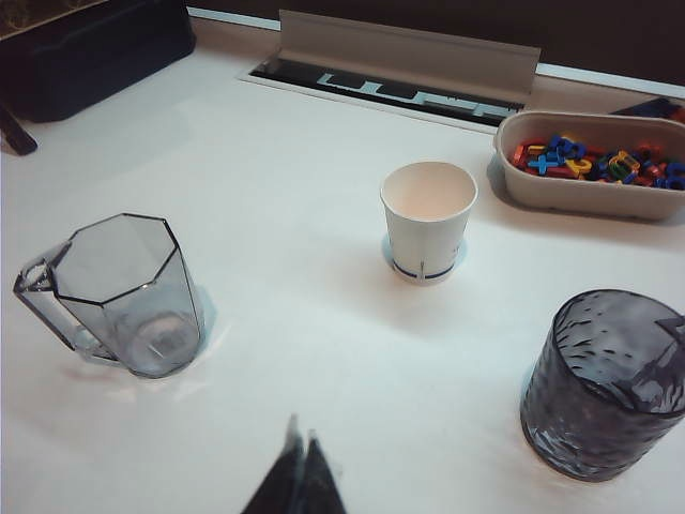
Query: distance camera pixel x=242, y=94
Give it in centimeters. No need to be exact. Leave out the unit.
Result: 65
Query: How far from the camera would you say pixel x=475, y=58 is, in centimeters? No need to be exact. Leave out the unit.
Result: 61
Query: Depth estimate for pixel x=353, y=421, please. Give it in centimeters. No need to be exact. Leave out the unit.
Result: 33
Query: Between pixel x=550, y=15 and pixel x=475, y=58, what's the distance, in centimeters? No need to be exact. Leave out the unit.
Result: 9
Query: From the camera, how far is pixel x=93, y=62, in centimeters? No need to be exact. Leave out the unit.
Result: 62
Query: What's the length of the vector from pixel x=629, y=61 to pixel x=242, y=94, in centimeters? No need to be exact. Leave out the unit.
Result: 48
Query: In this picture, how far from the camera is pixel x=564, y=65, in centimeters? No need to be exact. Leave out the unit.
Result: 61
